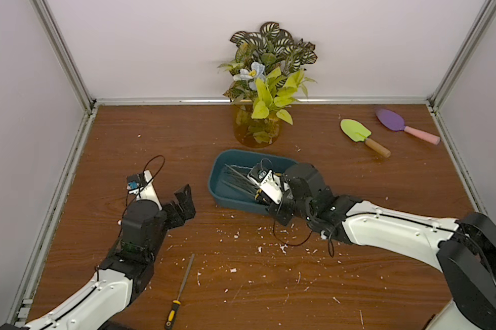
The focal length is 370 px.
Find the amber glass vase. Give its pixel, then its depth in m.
(256, 134), 1.122 m
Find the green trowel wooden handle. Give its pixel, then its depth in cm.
(356, 130), 116.1 cm
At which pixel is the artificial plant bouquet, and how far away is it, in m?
(268, 73), 0.987 m
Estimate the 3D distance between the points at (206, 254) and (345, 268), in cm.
33.9
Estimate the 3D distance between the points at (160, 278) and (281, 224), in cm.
31.9
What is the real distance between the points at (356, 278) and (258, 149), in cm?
44.7
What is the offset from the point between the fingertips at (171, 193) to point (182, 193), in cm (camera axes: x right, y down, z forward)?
4.0, -1.4, -8.8
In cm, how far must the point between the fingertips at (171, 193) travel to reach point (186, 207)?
10.1
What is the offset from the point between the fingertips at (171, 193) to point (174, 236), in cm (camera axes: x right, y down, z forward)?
-0.3, 12.0, 5.5
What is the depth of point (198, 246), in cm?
91.8
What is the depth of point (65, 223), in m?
0.97
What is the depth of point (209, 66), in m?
1.01
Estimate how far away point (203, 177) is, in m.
0.97
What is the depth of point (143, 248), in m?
0.66
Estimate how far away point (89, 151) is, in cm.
112.5
